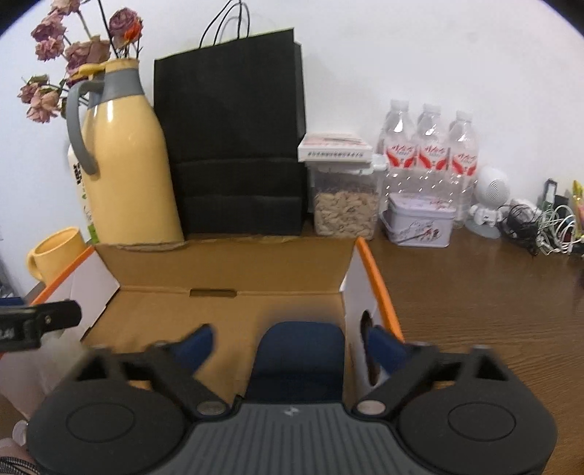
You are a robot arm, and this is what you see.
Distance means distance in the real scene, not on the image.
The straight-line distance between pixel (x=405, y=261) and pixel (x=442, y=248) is 4 in.
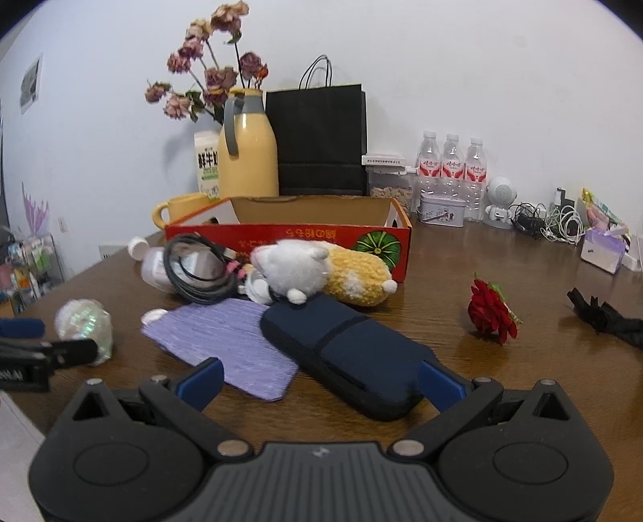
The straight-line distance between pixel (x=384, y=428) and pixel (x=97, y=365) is 10 in.
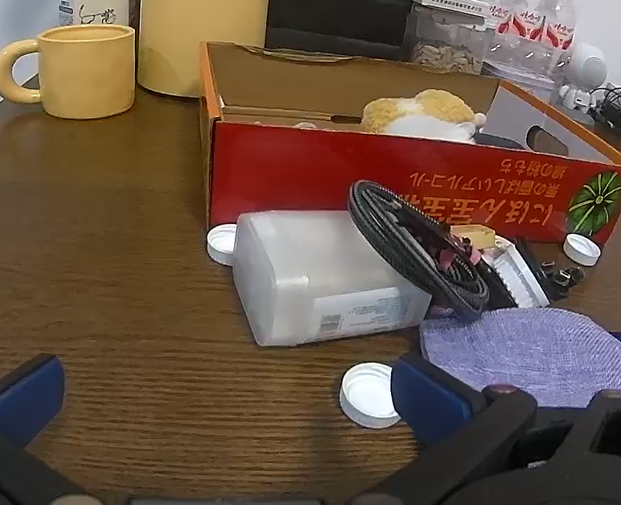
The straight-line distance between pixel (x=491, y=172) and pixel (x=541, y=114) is 8 in.
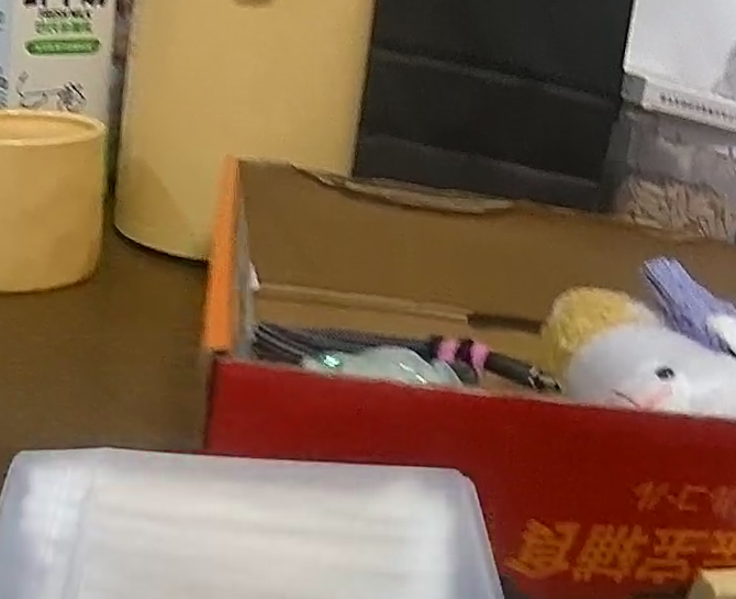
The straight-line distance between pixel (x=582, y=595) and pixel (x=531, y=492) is 2 in.
